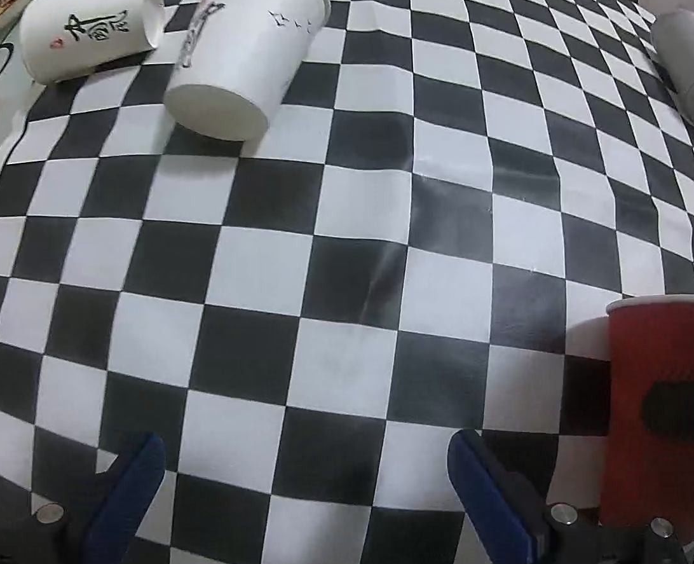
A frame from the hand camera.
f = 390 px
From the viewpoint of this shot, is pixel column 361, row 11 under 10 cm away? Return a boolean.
false
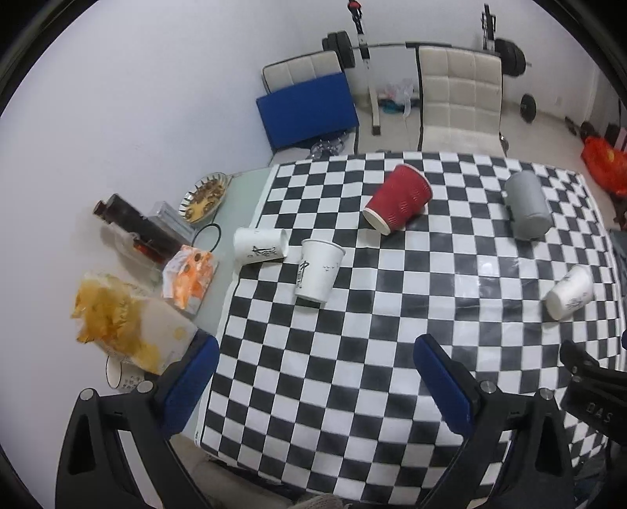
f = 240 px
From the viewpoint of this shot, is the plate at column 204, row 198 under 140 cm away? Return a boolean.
true
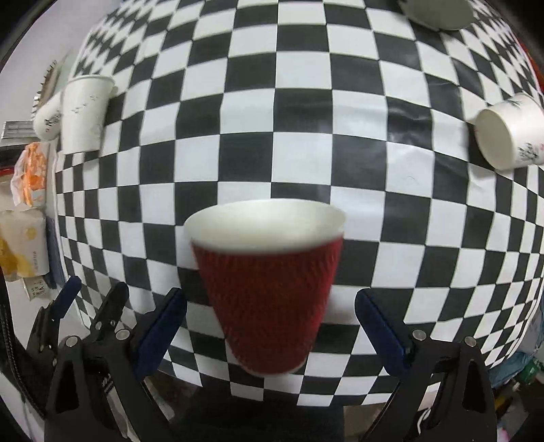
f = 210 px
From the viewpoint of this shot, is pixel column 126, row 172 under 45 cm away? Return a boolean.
true
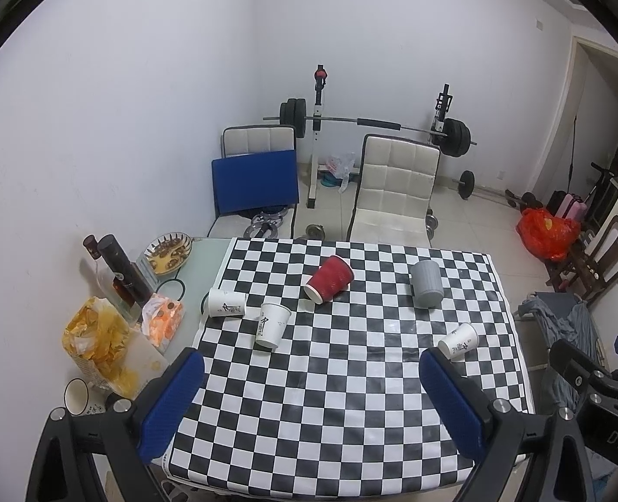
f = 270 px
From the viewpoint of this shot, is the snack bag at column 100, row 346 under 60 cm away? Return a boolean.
true
